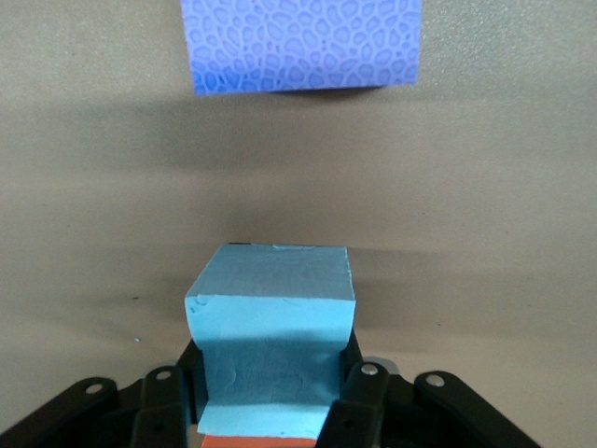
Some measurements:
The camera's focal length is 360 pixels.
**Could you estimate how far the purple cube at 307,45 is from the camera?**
Approximately 9.0 centimetres.

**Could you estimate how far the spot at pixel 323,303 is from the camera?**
Approximately 12.8 centimetres.

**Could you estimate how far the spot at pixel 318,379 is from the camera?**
Approximately 13.8 centimetres.

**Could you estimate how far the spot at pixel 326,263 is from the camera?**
Approximately 15.5 centimetres.

